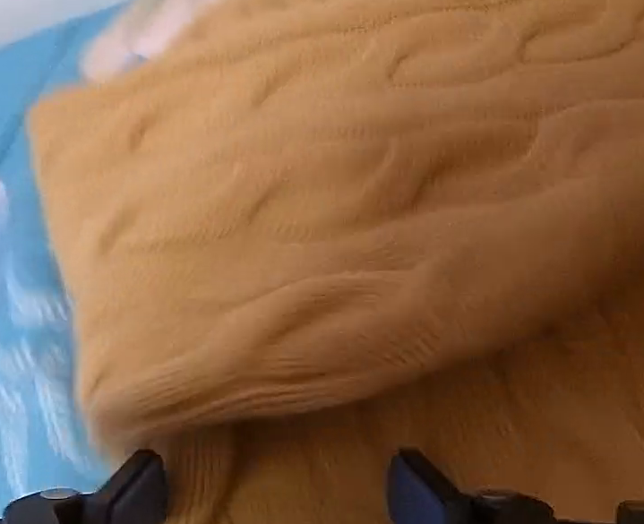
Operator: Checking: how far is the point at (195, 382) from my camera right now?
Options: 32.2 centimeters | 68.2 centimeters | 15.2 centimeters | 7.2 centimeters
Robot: 15.2 centimeters
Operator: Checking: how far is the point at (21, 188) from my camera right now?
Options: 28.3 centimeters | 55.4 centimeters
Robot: 28.3 centimeters
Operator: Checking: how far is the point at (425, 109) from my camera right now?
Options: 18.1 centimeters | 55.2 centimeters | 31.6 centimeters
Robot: 18.1 centimeters
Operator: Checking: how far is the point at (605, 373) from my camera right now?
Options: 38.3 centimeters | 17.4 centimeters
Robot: 17.4 centimeters
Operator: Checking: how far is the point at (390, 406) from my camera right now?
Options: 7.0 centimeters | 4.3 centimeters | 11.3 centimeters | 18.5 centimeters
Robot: 18.5 centimeters
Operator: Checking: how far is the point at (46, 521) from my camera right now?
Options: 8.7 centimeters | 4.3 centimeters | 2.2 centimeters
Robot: 8.7 centimeters
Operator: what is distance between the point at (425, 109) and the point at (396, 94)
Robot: 1.0 centimeters
